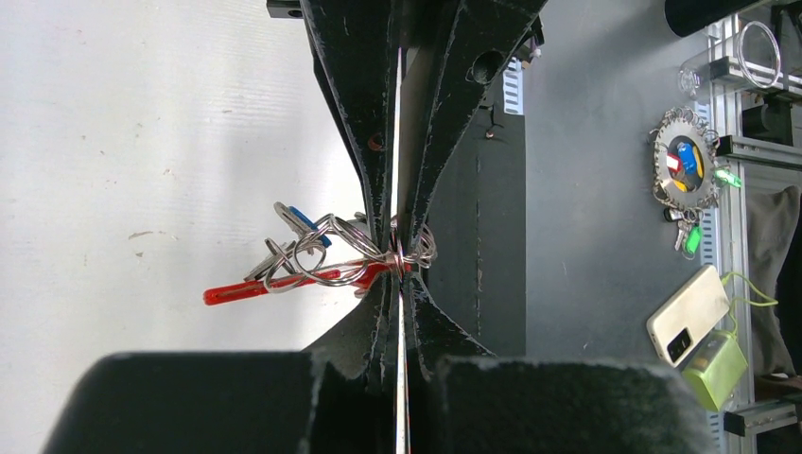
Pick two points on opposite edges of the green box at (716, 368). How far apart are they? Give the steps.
True size: about 7.8 cm
Edge pixels: (696, 353), (737, 384)
Apparent size = sqrt((737 - 696)^2 + (384 - 353)^2) = 51 px
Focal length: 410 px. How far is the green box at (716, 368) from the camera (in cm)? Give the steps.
Distance = focal length * true size / apparent size = 410 * 7.8 / 51 = 62.7 cm
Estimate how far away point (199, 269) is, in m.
0.348
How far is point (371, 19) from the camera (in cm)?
9.4
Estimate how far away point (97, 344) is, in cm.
31.7
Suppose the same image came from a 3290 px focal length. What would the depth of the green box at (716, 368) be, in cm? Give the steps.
Distance = focal length * true size / apparent size = 3290 * 7.8 / 51 = 503.2 cm
